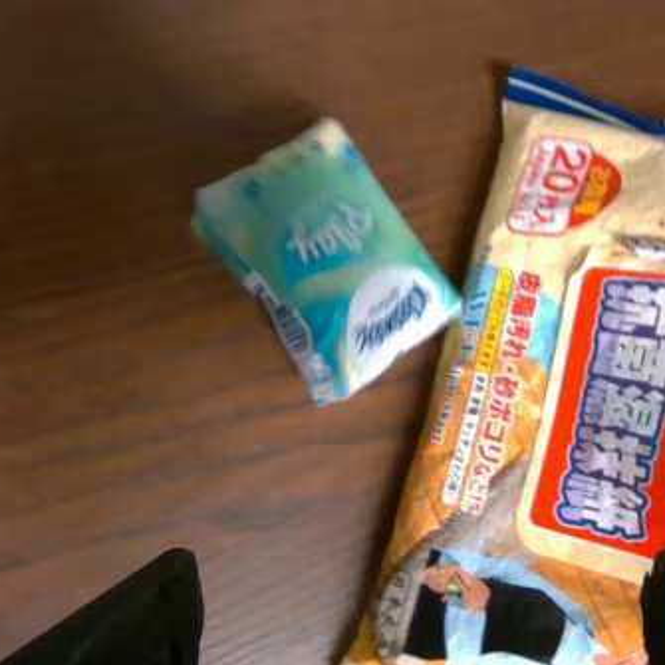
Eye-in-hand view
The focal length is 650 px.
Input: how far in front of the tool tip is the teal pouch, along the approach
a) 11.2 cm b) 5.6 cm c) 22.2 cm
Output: a
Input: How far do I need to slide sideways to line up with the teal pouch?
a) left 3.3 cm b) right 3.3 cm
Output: a
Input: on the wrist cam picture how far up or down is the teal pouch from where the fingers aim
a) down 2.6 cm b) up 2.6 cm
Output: b
